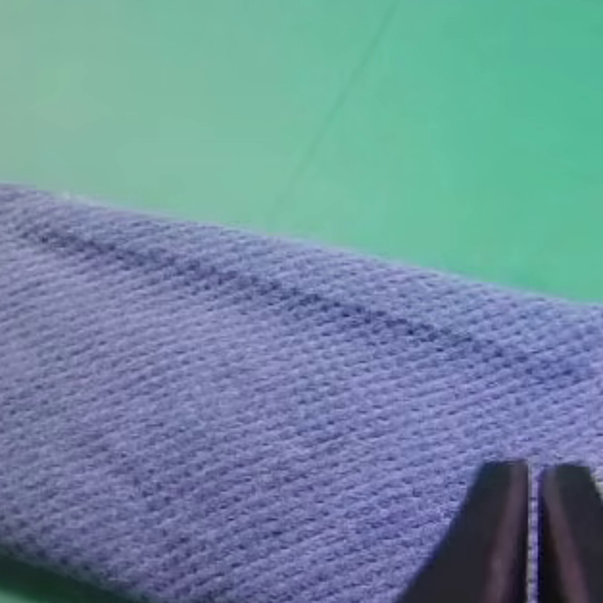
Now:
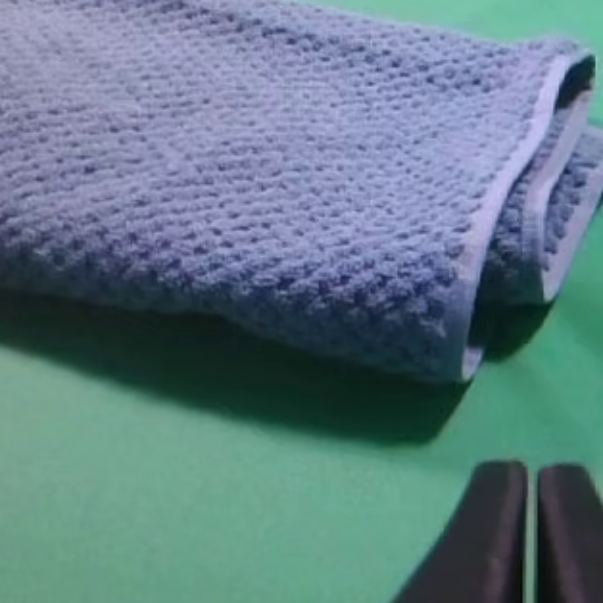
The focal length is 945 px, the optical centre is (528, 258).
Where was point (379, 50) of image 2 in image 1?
[484, 340]
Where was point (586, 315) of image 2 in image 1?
out of view
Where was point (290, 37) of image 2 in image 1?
[409, 328]
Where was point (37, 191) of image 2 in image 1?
[242, 561]
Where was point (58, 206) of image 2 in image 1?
[260, 579]
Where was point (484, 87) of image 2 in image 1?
[575, 378]
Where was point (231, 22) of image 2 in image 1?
[359, 313]
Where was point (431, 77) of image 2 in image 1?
[529, 369]
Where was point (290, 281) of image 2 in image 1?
out of view
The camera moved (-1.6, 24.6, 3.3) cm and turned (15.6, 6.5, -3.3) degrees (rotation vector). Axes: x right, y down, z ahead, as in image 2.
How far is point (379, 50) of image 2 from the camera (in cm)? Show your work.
Same point in image 1: (484, 340)
Lens distortion: small
With the camera's turn undone = (484, 340) rotated by (-15.6, -6.5, 3.3) degrees = (356, 609)
Disparity in y = 609 - 50 = 559 px
Pixels from centre = 609 - 258 = 351 px
Depth = (focal length * move down - pixels from centre * move ahead) / disparity = (945 * 24.6 - 351 * 3.3) / 559 = (23247 - 1158.3) / 559 = 22088.7 / 559 = 39.5 cm
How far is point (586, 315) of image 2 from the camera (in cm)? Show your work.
Same point in image 1: out of view, so can't triangulate
Estimated depth ~ 32.5 cm
